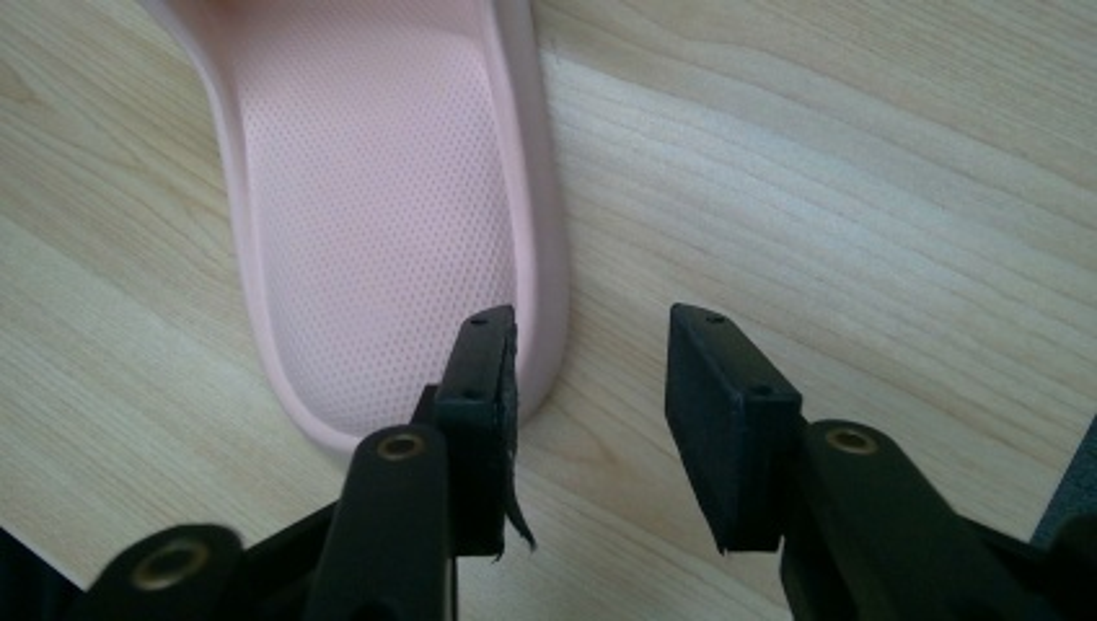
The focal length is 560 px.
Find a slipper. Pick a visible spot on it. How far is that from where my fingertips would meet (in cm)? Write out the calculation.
Where the fingertips would meet: pixel (592, 343), depth ~ 11.2 cm
Slipper: pixel (376, 94), depth ~ 15.1 cm
Forward = object depth - fingertip depth = 15.1 - 11.2 = 3.9 cm
Right of the fingertips ~ -5.5 cm
Down from the fingertips ~ -6.5 cm
Total distance = sqrt(forward**2 + right**2 + down**2) = sqrt(3.9**2 + (-5.5)**2 + (-6.5)**2) = 9.4 cm
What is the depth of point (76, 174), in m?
0.192
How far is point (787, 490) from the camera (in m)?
0.071
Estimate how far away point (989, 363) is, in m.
0.151
